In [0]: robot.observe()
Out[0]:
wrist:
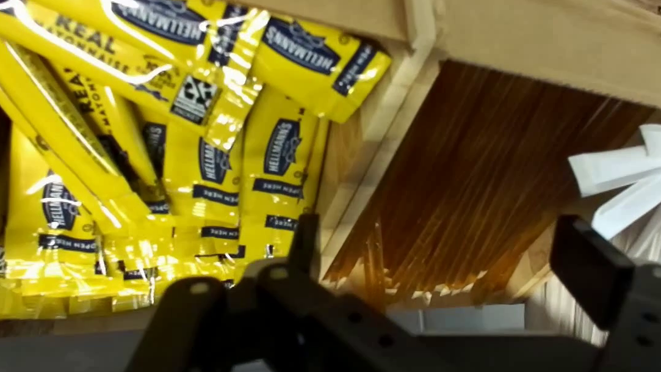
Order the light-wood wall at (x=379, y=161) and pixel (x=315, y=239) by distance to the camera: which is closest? pixel (x=315, y=239)
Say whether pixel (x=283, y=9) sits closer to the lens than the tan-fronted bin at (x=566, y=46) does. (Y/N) Y
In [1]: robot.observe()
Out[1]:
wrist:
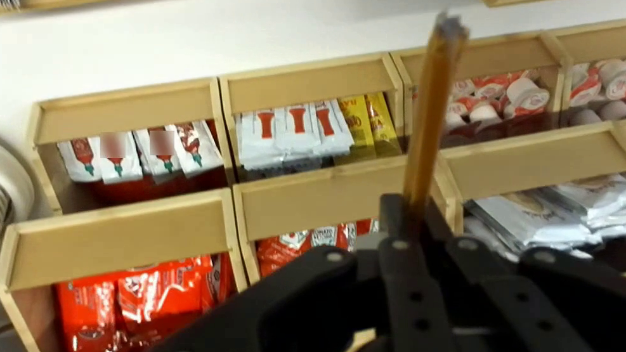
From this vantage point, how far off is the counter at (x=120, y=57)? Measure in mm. 400
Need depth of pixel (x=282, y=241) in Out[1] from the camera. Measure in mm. 368
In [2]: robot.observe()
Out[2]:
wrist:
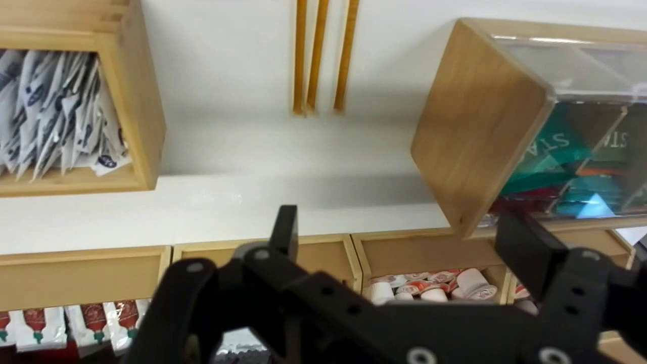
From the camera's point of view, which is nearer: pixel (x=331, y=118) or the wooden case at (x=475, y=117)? wooden case at (x=475, y=117)
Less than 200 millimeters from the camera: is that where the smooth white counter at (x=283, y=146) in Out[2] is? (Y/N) N
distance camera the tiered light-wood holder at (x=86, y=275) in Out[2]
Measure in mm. 297
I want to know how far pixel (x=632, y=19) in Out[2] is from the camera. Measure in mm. 262
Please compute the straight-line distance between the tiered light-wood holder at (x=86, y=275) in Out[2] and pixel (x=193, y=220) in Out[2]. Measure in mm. 93
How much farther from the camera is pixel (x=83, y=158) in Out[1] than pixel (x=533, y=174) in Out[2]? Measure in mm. 215
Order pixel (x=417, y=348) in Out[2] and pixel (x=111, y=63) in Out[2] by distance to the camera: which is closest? pixel (x=417, y=348) in Out[2]
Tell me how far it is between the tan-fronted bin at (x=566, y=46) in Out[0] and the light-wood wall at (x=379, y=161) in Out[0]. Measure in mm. 92
